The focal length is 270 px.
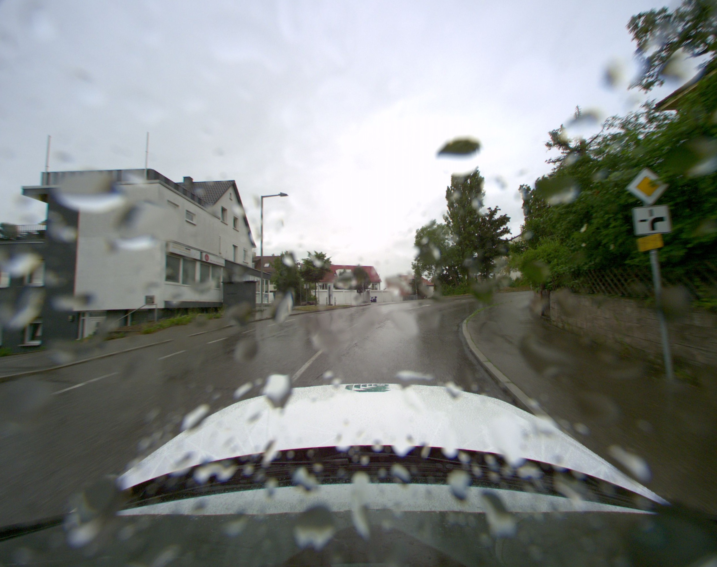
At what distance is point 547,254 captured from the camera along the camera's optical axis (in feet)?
35.5

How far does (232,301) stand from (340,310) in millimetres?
7343

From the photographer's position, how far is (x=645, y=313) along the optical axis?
4.39m

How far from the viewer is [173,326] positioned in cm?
1049

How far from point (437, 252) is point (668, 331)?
39.4 m

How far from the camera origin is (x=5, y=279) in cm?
1451

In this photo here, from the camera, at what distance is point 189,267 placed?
15.7m

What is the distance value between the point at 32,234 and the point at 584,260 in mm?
23816

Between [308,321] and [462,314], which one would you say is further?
[462,314]

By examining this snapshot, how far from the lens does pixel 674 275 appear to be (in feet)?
14.0

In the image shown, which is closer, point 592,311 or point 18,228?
point 592,311

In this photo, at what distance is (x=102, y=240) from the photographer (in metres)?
13.3

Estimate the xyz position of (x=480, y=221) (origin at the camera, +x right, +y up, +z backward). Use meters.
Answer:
(17.61, 8.94, -40.52)

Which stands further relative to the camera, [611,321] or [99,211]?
[99,211]

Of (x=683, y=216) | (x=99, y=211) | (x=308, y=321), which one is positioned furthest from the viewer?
(x=99, y=211)

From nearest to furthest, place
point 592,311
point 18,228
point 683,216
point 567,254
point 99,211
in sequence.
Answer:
point 683,216 < point 592,311 < point 567,254 < point 99,211 < point 18,228

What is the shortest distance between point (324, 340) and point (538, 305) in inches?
338

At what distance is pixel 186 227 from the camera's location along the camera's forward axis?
51.2 ft

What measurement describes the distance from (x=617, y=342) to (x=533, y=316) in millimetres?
5105

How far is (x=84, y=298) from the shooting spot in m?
13.1

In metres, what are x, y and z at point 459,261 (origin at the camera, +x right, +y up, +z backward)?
(14.02, 2.99, -39.17)

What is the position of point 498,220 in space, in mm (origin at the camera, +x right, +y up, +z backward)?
(20714, 9351, -41199)

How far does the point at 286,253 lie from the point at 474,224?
98.3ft
